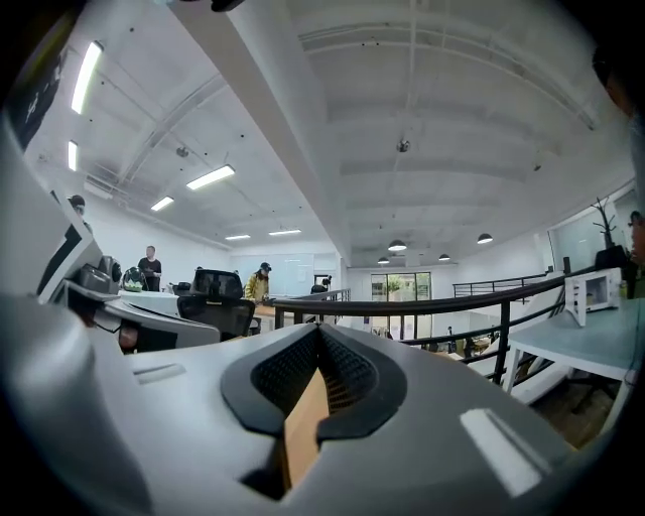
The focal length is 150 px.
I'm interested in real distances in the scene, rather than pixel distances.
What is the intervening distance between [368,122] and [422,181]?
2.277 metres

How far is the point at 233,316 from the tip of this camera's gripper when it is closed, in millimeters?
1075

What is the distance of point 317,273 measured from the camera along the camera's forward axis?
5.948m

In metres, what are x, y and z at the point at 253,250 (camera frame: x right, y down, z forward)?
(-3.056, -0.162, 6.311)

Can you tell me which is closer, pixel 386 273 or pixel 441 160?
pixel 441 160

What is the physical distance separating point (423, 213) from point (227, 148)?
598.3cm

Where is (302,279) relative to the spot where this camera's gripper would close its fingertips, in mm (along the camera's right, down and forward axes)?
(-777, 920, 5612)

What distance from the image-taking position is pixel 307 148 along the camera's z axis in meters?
1.316

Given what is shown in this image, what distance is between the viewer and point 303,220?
5858 millimetres

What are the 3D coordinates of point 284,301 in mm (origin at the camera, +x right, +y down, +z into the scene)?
(-256, 316, 968)

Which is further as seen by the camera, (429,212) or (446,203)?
(429,212)

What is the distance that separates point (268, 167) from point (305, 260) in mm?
3630

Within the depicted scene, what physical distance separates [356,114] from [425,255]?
20.807 ft

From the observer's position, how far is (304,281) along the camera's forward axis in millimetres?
5678

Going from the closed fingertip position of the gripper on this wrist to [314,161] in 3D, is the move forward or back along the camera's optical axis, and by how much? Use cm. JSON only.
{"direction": "forward", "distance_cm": 146.4}

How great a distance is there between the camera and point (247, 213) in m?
5.278

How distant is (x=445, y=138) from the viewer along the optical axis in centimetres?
205.5

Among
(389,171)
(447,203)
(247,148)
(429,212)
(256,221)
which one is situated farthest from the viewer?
(256,221)

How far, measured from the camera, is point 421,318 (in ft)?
22.340

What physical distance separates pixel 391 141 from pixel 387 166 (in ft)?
2.318

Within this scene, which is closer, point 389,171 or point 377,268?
point 389,171

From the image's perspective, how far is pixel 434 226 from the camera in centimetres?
536.4

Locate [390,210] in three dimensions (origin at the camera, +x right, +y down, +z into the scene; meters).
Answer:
(2.244, -1.475, 4.756)

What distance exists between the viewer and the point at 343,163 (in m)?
3.128

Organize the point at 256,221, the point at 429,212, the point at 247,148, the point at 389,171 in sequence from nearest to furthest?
the point at 247,148
the point at 389,171
the point at 429,212
the point at 256,221

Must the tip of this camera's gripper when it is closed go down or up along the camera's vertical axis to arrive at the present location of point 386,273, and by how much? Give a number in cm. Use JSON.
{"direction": "down", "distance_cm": 81.2}

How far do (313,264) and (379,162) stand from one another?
13.546 ft
